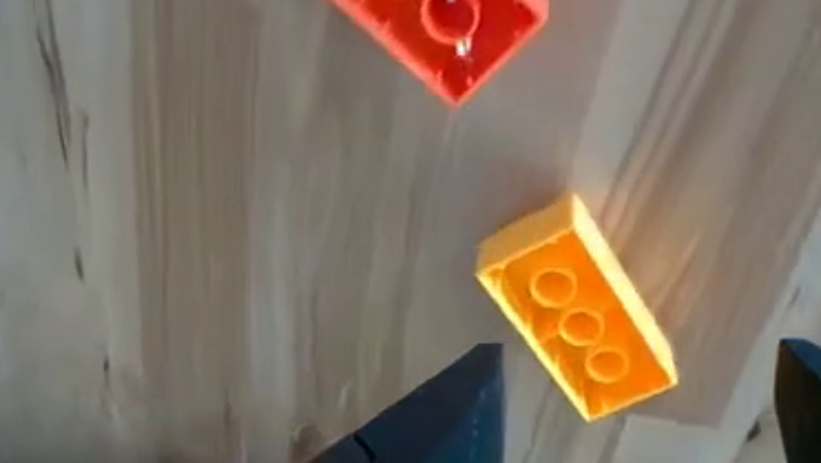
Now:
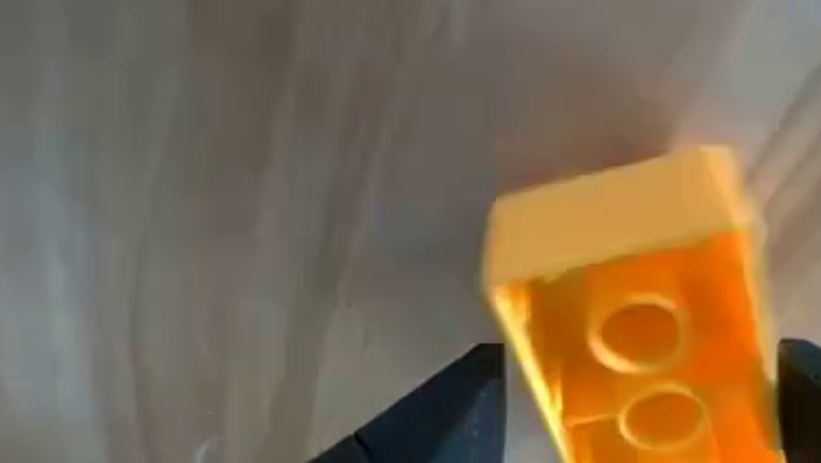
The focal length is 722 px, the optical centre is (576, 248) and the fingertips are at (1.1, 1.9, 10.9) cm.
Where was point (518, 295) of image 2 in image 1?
[493, 276]
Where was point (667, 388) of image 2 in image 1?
[576, 311]
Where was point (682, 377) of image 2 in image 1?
[581, 304]
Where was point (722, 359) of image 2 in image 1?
[596, 291]
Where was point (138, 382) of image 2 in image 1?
[313, 349]
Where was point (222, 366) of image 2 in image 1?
[355, 336]
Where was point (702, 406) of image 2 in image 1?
[597, 317]
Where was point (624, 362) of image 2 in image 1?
[551, 302]
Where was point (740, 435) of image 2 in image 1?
[618, 325]
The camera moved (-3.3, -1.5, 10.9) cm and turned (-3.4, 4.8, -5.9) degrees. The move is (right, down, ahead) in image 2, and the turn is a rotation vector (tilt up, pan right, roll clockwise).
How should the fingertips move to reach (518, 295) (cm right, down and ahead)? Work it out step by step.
In image 1: (493, 276)
Lens distortion: small
Corrected for the turn = (493, 276) rotated by (3.4, -4.8, 5.9) degrees = (431, 221)
Parallax in x = 431 − 518 = -87 px
Pixels from centre = 431 − 576 = -145 px
Depth = (focal length × move right − pixels from centre × move ahead) ÷ parallax = (722 × (-3.3) − (-145) × 10.9) ÷ (-87) = (-2382.6 − (-1580.5)) ÷ (-87) = -802.1 ÷ (-87) = 9.2 cm
Right of the camera = (x − centre x) × depth ÷ focal length = (518 − 576) × 9.2 ÷ 722 = -0.7 cm
Down from the camera = (y − centre y) × depth ÷ focal length = (295 − 248) × 9.2 ÷ 722 = 0.6 cm
Offset = (right, down, depth) − fingertips = (-0.7, 0.6, 9.2) − (1.1, 1.9, 10.9) = (-1.8, -1.3, -1.7) cm
If I closed now, would that point be between the fingertips? maybe
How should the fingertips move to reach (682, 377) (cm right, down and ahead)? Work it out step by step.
In image 1: (581, 304)
Lens distortion: small
Corrected for the turn = (581, 304) rotated by (3.4, -4.8, 5.9) degrees = (517, 258)
Parallax in x = 517 − 682 = -165 px
Pixels from centre = 517 − 576 = -59 px
Depth = (focal length × move right − pixels from centre × move ahead) ÷ parallax = (722 × (-3.3) − (-59) × 10.9) ÷ (-165) = (-2382.6 − (-643.1)) ÷ (-165) = -1739.5 ÷ (-165) = 10.5 cm
Right of the camera = (x − centre x) × depth ÷ focal length = (682 − 576) × 10.5 ÷ 722 = 1.5 cm
Down from the camera = (y − centre y) × depth ÷ focal length = (377 − 248) × 10.5 ÷ 722 = 1.9 cm
Offset = (right, down, depth) − fingertips = (1.5, 1.9, 10.5) − (1.1, 1.9, 10.9) = (0.4, 0.0, -0.4) cm
If I closed now, would that point be between the fingertips? yes
